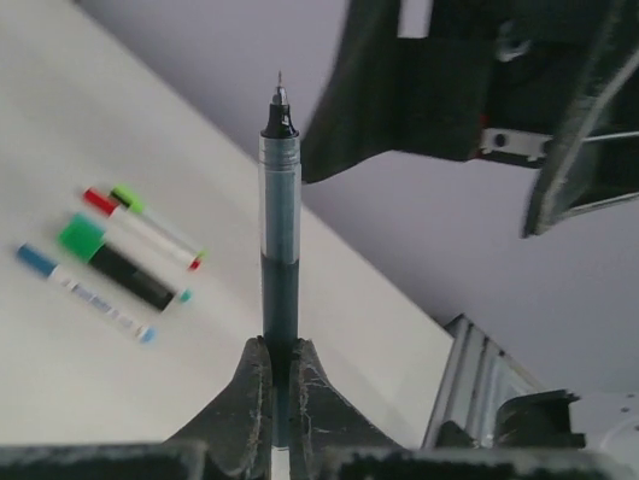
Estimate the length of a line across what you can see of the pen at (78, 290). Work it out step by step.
Physical size ~ 12.5 cm
Edge pixels: (18, 248), (151, 340)
Size in pixels = sqrt((151 - 18)**2 + (340 - 248)**2) = 162 px
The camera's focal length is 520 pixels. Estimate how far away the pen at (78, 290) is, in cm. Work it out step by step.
Distance = focal length * physical size / size in pixels = 520 * 12.5 / 162 = 40.1 cm
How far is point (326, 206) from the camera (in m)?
0.732
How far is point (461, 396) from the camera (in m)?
0.609
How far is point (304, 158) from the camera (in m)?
0.187
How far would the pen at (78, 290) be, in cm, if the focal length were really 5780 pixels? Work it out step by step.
Distance = focal length * physical size / size in pixels = 5780 * 12.5 / 162 = 446.0 cm
